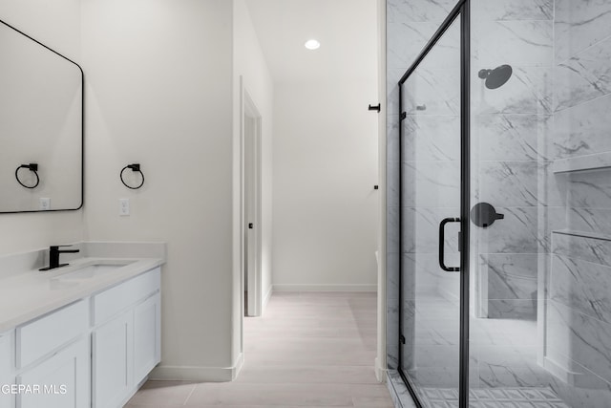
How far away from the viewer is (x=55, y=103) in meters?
2.19

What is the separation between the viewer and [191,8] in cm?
241

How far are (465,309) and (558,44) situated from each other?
3.91 feet

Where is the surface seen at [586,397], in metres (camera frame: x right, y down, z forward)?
(1.32, 0.91, 1.76)

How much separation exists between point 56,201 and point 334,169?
3191 millimetres

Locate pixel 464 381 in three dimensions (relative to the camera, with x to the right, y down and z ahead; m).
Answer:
(0.63, 0.71, 1.49)

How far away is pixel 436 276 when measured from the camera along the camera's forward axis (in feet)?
5.82

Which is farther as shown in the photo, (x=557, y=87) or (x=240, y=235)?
(x=240, y=235)

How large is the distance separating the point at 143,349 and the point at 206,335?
395 mm

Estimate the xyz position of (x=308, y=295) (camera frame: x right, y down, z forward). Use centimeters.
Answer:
(4, 112, 459)

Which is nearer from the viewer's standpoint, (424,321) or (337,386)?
(424,321)

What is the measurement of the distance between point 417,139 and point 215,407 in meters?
1.88

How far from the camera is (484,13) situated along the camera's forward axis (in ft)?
4.61

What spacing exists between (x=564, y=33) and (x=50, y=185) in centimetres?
273

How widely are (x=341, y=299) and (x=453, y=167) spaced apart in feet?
10.2

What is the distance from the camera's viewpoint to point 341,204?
478 cm

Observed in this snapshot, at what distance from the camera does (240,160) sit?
8.61ft

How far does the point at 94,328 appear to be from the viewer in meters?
1.73

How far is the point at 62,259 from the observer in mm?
2264

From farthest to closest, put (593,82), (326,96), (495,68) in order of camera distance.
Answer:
(326,96)
(593,82)
(495,68)

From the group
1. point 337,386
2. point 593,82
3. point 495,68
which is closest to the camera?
point 495,68

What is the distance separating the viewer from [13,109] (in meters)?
1.91

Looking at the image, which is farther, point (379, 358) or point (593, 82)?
point (379, 358)
